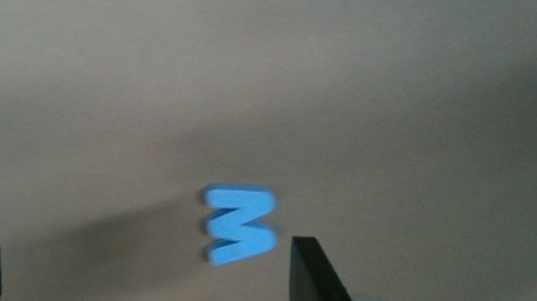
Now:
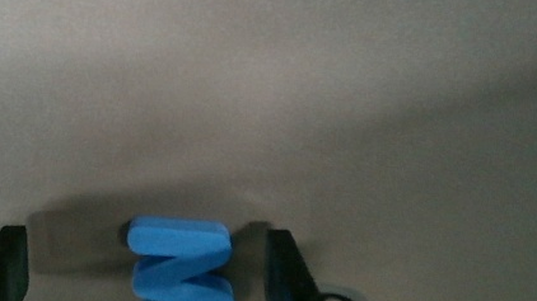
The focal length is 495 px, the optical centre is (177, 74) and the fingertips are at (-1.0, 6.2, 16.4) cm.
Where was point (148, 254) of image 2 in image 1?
[221, 207]
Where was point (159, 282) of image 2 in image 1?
[227, 226]
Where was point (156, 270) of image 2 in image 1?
[224, 218]
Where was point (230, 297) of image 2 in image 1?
[274, 235]
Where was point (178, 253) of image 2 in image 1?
[240, 205]
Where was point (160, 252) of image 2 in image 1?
[229, 205]
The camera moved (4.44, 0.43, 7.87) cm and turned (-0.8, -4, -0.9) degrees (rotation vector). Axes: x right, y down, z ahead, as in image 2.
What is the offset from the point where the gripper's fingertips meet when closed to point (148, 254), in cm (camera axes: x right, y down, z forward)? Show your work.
Match in image 1: (221, 207)
Lens distortion: small
With the camera's turn undone = (221, 207) rotated by (0.8, 4, 0.9) degrees = (254, 202)
Disparity in x = 254 - 148 = 106 px
Pixels from centre = 254 - 177 = 77 px
Depth = (focal length · move right - pixels from centre · move ahead) / disparity = (495 · 4.44 - 77 · 7.87) / 106 = (2197.8 - 605.99) / 106 = 1591.81 / 106 = 15.0 cm
Right of the camera = (x - centre x) · depth / focal length = (148 - 177) · 15.0 / 495 = -0.9 cm
Down from the camera = (y - centre y) · depth / focal length = (254 - 74) · 15.0 / 495 = 5.5 cm
From the fingertips = (right, down, depth) - fingertips = (-0.9, 5.5, 15.0) - (-1.0, 6.2, 16.4) = (0.1, -0.7, -1.4) cm
Between the fingers? yes
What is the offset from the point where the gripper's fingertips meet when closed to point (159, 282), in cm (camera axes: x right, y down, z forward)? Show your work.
Match in image 1: (227, 226)
Lens distortion: small
With the camera's turn undone = (227, 226) rotated by (0.8, 4, 0.9) degrees = (260, 221)
Disparity in x = 260 - 159 = 101 px
Pixels from centre = 260 - 177 = 83 px
Depth = (focal length · move right - pixels from centre · move ahead) / disparity = (495 · 4.44 - 83 · 7.87) / 101 = (2197.8 - 653.21) / 101 = 1544.59 / 101 = 15.3 cm
Right of the camera = (x - centre x) · depth / focal length = (159 - 177) · 15.3 / 495 = -0.6 cm
Down from the camera = (y - centre y) · depth / focal length = (282 - 74) · 15.3 / 495 = 6.4 cm
From the fingertips = (right, down, depth) - fingertips = (-0.6, 6.4, 15.3) - (-1.0, 6.2, 16.4) = (0.4, 0.2, -1.1) cm
Between the fingers? yes
